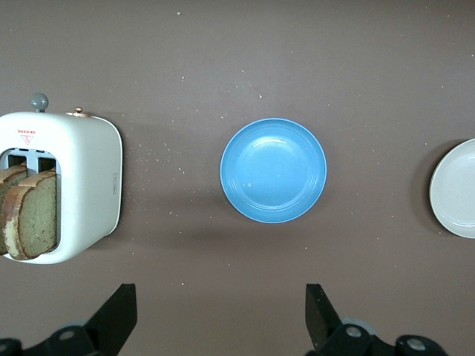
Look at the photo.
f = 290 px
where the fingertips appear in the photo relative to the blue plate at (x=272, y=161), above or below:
Below.
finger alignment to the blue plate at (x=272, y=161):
7 cm right, then 7 cm up.
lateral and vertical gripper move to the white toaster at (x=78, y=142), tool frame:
22 cm left, then 10 cm up.
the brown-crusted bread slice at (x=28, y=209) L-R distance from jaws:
25 cm left.
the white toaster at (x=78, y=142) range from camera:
41 cm.
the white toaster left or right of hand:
Left.
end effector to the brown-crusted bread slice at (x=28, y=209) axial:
19 cm.
